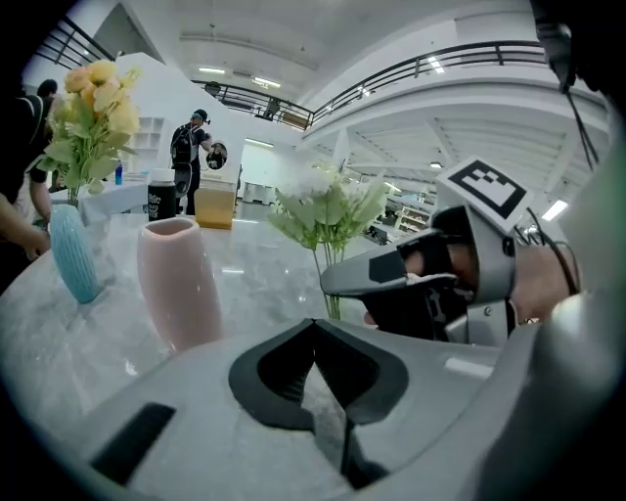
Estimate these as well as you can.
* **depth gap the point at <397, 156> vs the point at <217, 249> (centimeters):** 301.9
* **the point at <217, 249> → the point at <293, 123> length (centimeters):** 539.4
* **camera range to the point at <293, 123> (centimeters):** 393.3
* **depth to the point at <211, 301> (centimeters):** 9.3
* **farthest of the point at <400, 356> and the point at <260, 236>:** point at <260, 236>
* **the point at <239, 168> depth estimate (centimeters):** 273.8
